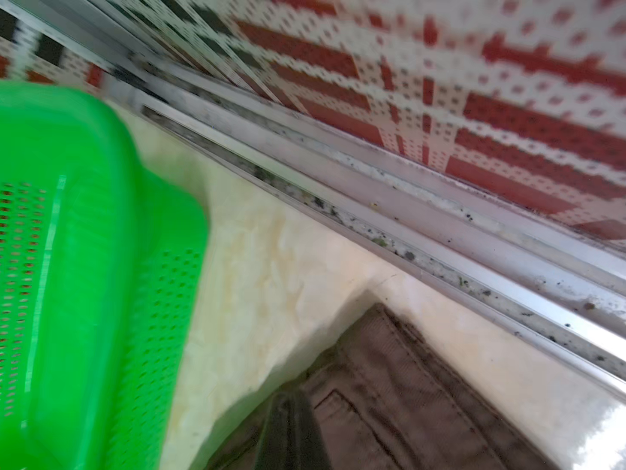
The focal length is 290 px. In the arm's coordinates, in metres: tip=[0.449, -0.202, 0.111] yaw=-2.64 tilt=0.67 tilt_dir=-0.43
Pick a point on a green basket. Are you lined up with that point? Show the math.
Green basket: at (52, 245)
Spot straight below the gripper: (347, 356)
Error right in the picture ≈ -0.309 m
Error up in the picture ≈ 0.069 m
Picture right, in the arm's axes = (cos(yaw), sin(yaw)) = (cos(-2.64), sin(-2.64)) = (-0.877, -0.481)
Picture up, in the arm's axes = (-sin(yaw), cos(yaw)) = (0.481, -0.877)
Move = error right × picture right + error up × picture up = -0.309 × (-0.877, -0.481) + 0.069 × (0.481, -0.877) = (0.304, 0.088) m
Goal = tip + move = (0.449, -0.202) + (0.304, 0.088) = (0.753, -0.114) m
Distance to move = √(0.304² + 0.088²) = 0.316 m
Lined up (within 0.02 m)? 0.316 ≥ 0.02, so no
